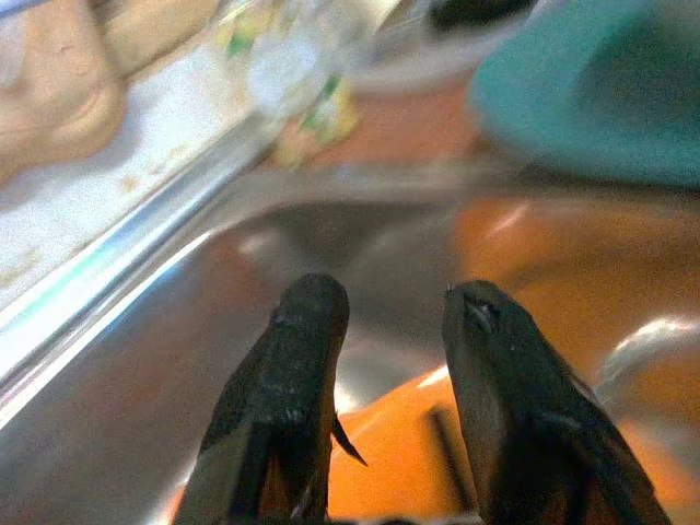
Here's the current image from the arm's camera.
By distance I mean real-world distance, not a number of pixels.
straight-line distance the spot at (241, 51) to the spot at (112, 315)	20.6 centimeters
range the spot at (55, 471) to the spot at (544, 37)	38.4 centimeters
sensor-to-spot at (112, 315) distance	30.0 centimeters
depth at the spot at (368, 129)	34.9 centimeters
the spot at (128, 193) z-depth	38.0 centimeters
